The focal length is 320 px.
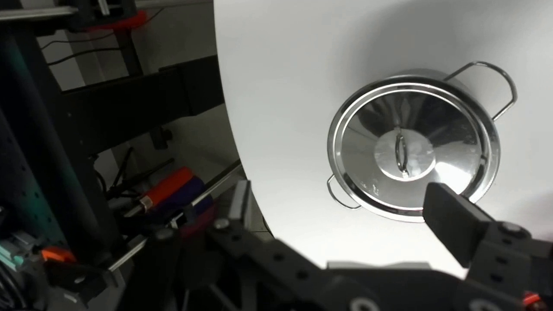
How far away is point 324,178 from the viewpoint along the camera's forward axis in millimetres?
320

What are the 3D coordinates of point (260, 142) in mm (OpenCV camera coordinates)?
(-17, -15, 339)

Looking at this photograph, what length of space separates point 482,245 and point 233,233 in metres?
0.079

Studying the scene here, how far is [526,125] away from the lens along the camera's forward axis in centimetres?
22.5

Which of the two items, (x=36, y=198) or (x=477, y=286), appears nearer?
(x=477, y=286)

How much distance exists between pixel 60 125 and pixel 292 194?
0.725ft

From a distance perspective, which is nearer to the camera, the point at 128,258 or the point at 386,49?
the point at 386,49

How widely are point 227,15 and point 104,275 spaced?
0.249 m

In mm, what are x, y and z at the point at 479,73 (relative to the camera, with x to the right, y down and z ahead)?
(144, -59, 225)

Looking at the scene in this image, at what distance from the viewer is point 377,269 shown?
0.318 feet

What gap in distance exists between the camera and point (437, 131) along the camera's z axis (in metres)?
0.183

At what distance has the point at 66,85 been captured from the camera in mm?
1354

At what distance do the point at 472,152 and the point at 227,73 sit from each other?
0.761ft

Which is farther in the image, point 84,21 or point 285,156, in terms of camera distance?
point 285,156

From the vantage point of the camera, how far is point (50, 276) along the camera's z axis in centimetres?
27.1

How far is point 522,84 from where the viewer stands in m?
0.217

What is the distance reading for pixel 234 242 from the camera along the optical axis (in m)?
0.106
